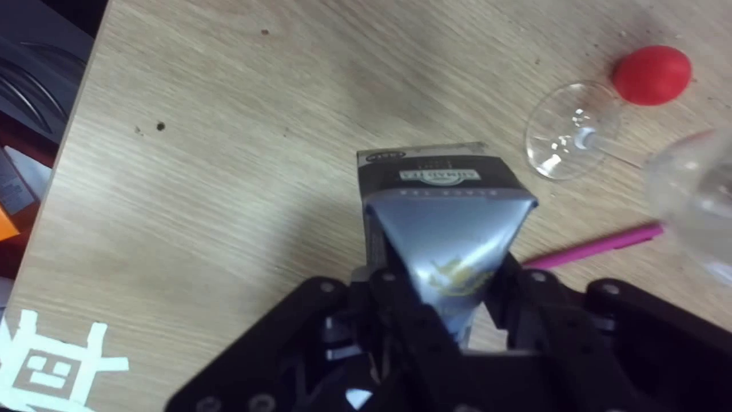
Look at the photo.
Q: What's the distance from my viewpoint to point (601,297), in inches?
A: roughly 4.7 in
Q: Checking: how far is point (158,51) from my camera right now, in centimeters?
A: roughly 25.6 cm
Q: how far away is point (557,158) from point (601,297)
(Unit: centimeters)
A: roughly 23.5 cm
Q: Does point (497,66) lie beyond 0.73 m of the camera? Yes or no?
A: no
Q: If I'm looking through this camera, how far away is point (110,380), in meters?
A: roughly 0.346 m
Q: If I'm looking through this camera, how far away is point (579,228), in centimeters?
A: roughly 36.1 cm
